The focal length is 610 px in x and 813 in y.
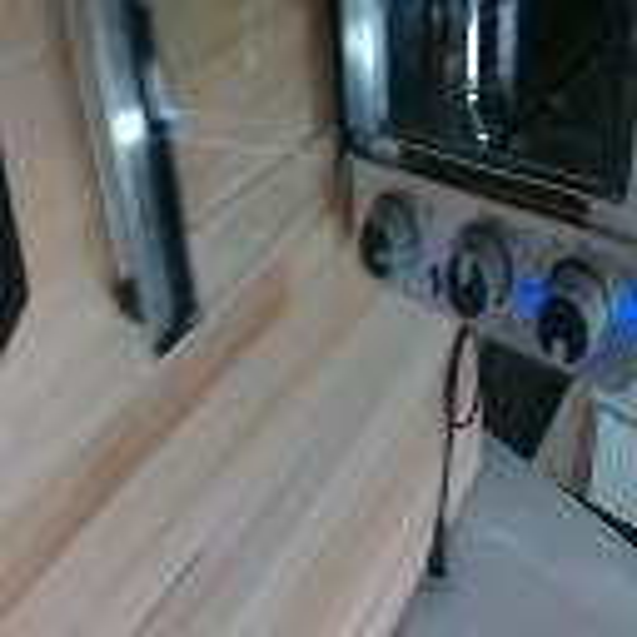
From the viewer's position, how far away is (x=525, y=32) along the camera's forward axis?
389 millimetres

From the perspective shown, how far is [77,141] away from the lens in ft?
0.920

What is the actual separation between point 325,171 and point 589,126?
0.170m

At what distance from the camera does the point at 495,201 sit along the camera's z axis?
14.16 inches

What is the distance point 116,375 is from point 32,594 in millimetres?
93

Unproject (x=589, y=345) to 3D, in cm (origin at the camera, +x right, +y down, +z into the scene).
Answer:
(14.3, 1.1, 32.7)

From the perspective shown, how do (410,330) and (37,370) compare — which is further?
(410,330)

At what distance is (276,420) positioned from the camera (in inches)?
17.75

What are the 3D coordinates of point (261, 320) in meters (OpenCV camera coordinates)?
(-0.039, 0.002, 0.415)

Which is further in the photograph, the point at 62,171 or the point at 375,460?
the point at 375,460

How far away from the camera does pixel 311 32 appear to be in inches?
15.38

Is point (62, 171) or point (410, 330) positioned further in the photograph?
point (410, 330)

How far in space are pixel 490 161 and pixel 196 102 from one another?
174 millimetres

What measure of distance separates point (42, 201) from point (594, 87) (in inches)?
13.93

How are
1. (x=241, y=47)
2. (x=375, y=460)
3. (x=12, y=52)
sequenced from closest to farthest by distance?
(x=12, y=52) < (x=241, y=47) < (x=375, y=460)

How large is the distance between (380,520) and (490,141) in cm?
33.7

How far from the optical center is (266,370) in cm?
43.0

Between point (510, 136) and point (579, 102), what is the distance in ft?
0.199

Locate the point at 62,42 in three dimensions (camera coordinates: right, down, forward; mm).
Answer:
(-112, -89, 270)

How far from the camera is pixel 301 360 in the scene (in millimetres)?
460

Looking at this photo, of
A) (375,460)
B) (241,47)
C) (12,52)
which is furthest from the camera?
(375,460)

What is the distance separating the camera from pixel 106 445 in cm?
33.6

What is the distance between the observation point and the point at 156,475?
0.369 metres
